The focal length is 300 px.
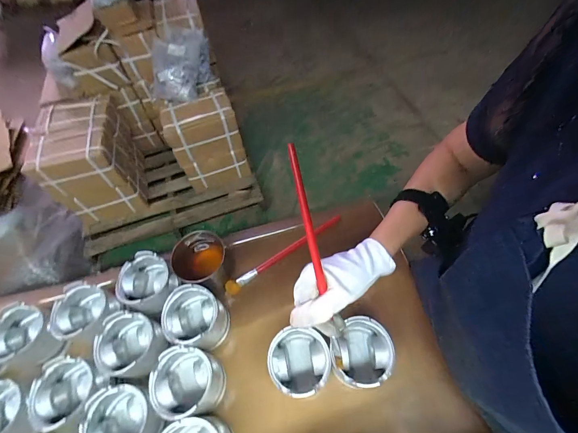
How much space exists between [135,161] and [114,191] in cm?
29.6

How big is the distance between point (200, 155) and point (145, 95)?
1.645 feet

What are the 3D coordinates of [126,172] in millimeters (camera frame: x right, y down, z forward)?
(-799, -215, 1462)

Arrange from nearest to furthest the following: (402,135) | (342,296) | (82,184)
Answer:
(342,296) < (82,184) < (402,135)

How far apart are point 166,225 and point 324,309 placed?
54.16 inches

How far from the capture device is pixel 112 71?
143.5 centimetres

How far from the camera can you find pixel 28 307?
1.686 feet

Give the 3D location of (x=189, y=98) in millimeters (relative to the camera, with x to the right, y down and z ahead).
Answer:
(-483, -568, 1437)

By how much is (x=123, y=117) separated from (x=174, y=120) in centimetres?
48.8

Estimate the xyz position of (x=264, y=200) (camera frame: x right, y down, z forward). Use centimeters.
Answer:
(-14.1, -9.3, 169.1)

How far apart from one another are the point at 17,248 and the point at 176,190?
762 mm

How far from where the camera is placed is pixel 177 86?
4.424 feet

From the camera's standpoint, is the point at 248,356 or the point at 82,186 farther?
the point at 82,186

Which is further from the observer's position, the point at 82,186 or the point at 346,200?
the point at 346,200

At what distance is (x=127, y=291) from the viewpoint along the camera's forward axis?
0.523 meters

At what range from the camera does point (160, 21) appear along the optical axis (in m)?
1.330

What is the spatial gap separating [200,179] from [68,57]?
786 millimetres

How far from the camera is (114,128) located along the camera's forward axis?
4.825 ft

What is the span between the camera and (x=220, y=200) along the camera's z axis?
1.661 meters

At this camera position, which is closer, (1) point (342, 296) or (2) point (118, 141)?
(1) point (342, 296)

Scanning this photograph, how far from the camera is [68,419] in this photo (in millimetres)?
408

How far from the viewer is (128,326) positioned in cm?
52.0

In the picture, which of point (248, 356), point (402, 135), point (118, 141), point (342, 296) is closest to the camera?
point (342, 296)
